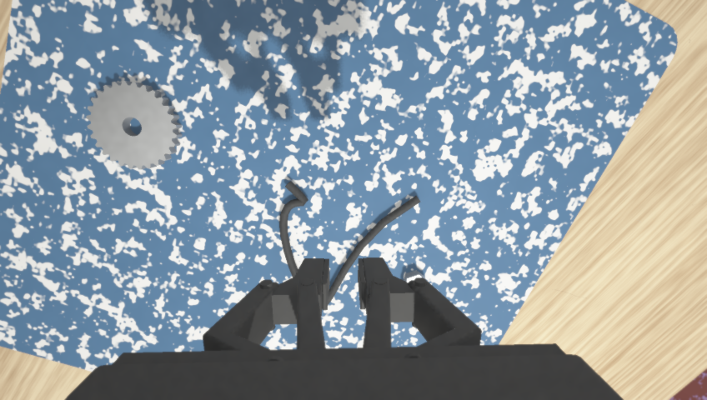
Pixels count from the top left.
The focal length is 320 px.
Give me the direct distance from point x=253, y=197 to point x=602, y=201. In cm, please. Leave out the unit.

26.6

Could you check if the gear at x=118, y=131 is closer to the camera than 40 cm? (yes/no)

yes

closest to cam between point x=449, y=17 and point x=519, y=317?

point x=449, y=17

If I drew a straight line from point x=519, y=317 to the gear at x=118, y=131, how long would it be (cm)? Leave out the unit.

33.5

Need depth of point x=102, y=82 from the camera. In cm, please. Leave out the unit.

20.7

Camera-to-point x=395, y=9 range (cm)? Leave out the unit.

20.2

